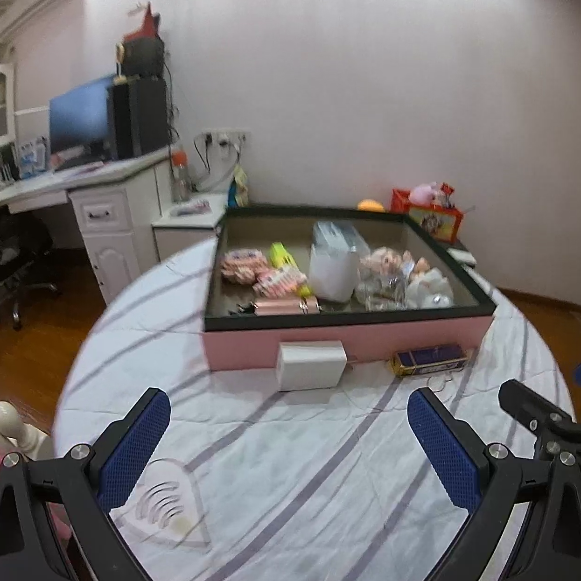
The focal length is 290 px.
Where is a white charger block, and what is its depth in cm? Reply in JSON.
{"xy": [307, 365], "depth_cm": 20.8}
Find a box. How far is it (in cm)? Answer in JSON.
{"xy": [237, 342], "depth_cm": 21.7}
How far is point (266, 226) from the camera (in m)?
0.397
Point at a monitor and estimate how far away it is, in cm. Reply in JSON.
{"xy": [79, 121], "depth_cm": 97.4}
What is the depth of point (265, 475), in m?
0.166
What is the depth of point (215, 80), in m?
1.025
